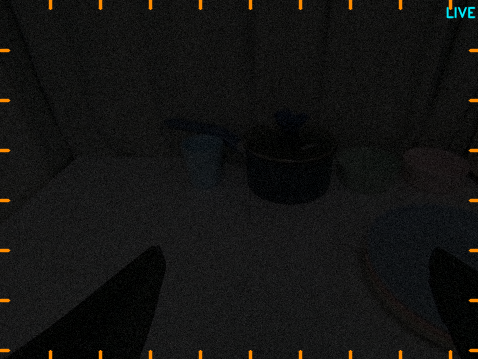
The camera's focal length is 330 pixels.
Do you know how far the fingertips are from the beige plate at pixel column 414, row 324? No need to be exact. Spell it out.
Thirty-one centimetres.
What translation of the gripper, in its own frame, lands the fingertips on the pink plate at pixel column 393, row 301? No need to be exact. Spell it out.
Fourteen centimetres right / twenty-three centimetres down / seventeen centimetres forward.
